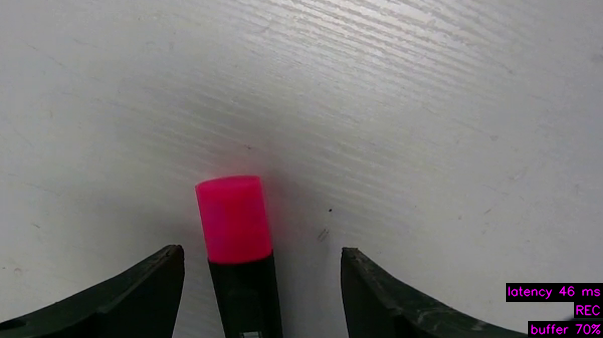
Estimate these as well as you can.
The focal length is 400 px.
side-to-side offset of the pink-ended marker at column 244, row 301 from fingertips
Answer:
0.3 inches left.
